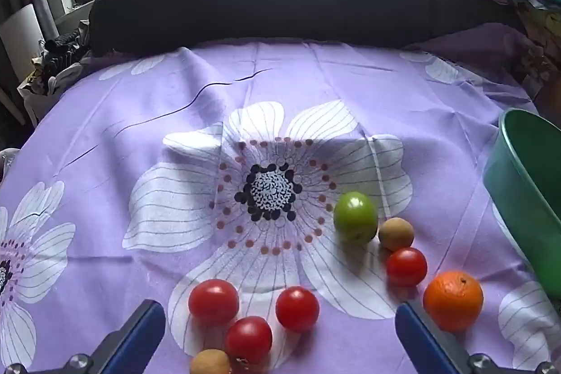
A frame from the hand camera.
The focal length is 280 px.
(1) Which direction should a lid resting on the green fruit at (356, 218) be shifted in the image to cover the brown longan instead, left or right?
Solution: left
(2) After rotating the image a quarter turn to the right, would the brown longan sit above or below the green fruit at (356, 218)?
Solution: above
